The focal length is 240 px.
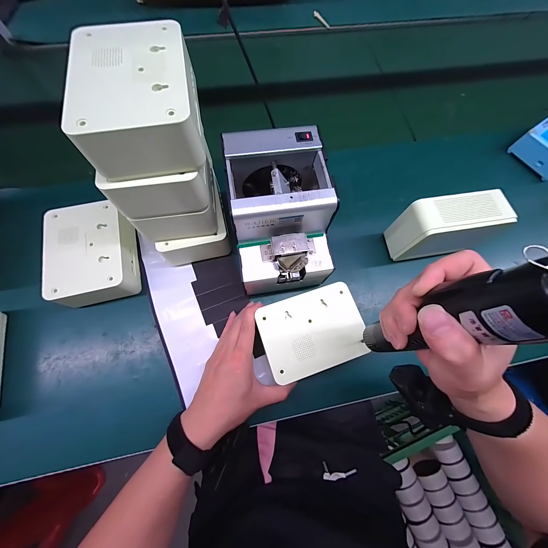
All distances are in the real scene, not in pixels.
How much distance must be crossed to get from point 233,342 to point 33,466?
290 millimetres

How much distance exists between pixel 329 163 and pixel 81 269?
45.1 centimetres

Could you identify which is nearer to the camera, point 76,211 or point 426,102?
point 76,211

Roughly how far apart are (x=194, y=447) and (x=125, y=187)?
28.2cm

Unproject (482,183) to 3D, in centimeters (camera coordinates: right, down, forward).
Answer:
(42.3, -18.4, 48.3)

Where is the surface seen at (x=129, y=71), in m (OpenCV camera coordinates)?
(-0.129, -0.182, 0.214)

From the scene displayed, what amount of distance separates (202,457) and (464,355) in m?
0.267

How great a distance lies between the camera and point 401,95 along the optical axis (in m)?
0.563

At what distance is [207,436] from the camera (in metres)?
0.257

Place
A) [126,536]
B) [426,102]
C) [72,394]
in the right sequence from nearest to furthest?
[126,536] → [72,394] → [426,102]

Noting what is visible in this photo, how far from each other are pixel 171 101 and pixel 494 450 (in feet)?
1.426

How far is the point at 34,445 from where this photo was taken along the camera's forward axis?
0.307 metres

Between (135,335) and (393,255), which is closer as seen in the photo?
(135,335)

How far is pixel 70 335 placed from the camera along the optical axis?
1.159 ft

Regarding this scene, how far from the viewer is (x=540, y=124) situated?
46.2cm

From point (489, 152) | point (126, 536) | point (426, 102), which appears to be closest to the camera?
point (126, 536)

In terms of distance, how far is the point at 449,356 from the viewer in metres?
0.142

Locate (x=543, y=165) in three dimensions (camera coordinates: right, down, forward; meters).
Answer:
(0.521, -0.210, 0.462)

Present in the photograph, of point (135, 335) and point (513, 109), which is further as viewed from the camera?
point (513, 109)

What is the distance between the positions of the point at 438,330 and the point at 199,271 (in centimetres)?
32.9

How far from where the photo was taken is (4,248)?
39.8 cm

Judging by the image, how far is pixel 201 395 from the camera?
284mm

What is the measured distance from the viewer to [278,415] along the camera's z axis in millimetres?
332
